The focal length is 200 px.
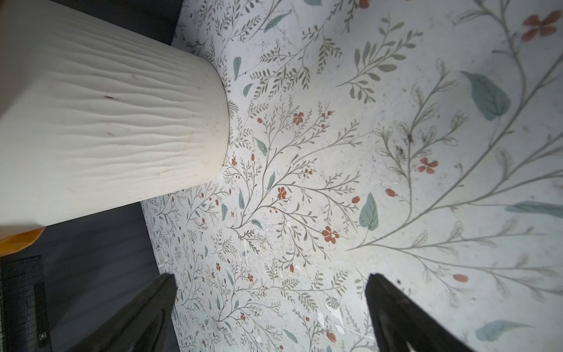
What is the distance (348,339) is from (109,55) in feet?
1.25

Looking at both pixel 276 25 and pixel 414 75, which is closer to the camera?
pixel 414 75

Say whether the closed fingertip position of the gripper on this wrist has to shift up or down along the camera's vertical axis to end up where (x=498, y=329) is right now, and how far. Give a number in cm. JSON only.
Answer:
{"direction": "down", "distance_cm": 4.9}

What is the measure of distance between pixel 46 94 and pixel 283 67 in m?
0.22

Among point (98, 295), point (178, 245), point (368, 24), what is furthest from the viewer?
point (98, 295)

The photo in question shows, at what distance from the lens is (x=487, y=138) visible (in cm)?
12.7

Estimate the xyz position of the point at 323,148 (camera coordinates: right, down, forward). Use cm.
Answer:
(5.5, -2.3, 20.8)

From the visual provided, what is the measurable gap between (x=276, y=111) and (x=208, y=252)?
1.069ft

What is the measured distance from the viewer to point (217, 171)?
346 mm

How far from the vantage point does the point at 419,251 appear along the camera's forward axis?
16.0 cm

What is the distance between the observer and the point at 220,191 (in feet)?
1.18

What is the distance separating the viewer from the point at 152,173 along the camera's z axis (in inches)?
9.99

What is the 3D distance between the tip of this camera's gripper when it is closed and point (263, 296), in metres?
0.25

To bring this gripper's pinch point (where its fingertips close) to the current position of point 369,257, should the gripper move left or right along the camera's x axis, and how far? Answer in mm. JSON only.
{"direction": "right", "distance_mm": 95}

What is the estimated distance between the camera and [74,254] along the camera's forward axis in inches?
25.82

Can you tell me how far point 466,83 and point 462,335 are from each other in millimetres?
170

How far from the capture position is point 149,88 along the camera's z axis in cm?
22.8

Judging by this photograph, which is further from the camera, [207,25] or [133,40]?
[207,25]

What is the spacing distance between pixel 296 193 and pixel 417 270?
0.13 m

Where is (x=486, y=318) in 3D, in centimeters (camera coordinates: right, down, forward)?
(14.9, 9.5, 13.7)

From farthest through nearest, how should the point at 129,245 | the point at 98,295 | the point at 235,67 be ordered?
1. the point at 129,245
2. the point at 98,295
3. the point at 235,67

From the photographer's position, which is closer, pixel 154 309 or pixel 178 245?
pixel 154 309

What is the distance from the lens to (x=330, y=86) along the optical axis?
19.5 cm

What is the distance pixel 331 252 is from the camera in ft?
0.71

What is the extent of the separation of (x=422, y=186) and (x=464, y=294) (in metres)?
0.08

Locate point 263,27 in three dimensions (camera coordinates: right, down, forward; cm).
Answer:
(-1.0, -16.8, 24.4)

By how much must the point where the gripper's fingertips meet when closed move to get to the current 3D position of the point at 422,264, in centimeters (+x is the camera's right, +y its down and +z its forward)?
(12.4, 1.9, 6.5)
